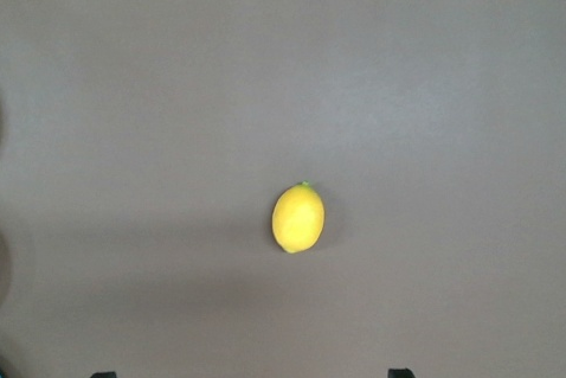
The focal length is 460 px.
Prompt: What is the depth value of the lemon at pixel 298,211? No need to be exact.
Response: About 57 centimeters

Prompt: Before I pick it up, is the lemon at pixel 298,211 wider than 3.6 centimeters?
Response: Yes

